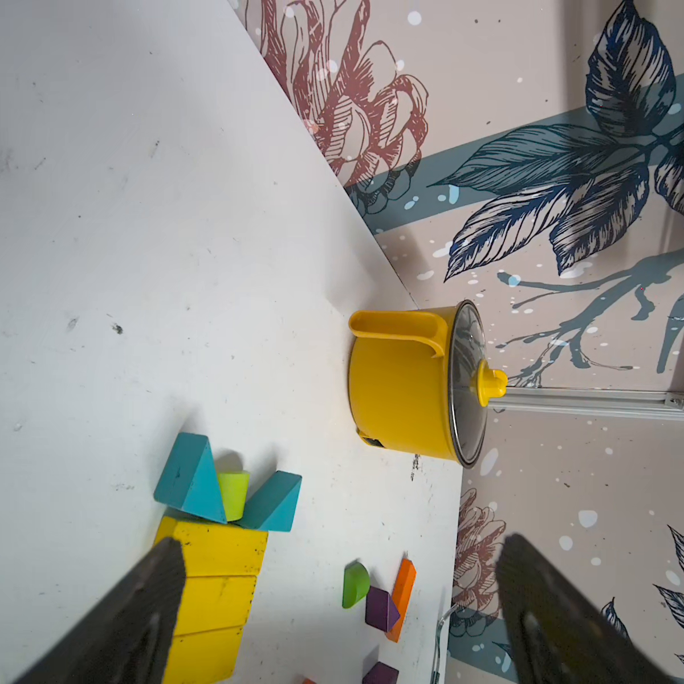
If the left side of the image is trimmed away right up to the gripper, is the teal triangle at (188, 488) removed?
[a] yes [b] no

a

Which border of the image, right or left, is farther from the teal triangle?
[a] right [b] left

a

